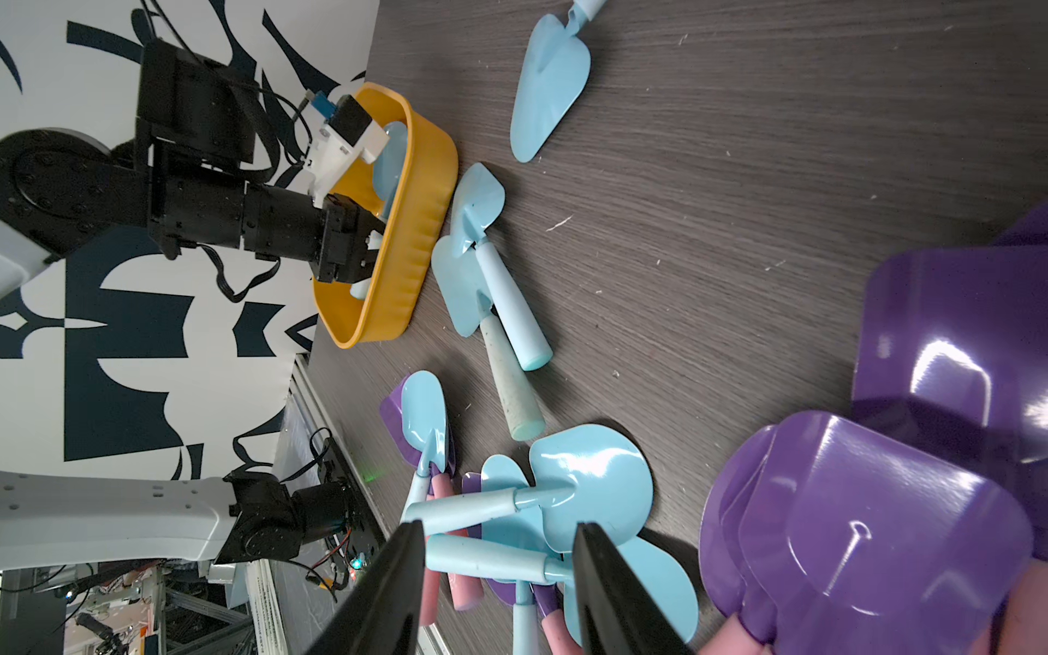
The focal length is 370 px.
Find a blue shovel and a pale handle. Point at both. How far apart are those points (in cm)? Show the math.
Blue shovel: at (591, 469), depth ~ 24.7 cm
Pale handle: at (525, 335), depth ~ 26.9 cm
Offset across the image ~ 9.4 cm
Depth offset = 26.9 - 24.7 = 2.2 cm
Distance = sqrt(offset across the image**2 + depth offset**2) = sqrt(9.4**2 + 2.2**2) = 9.7 cm
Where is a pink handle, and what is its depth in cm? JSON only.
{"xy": [467, 590], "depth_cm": 29.3}
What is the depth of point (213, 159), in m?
0.28
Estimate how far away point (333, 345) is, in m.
0.58
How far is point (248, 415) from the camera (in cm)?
68.9
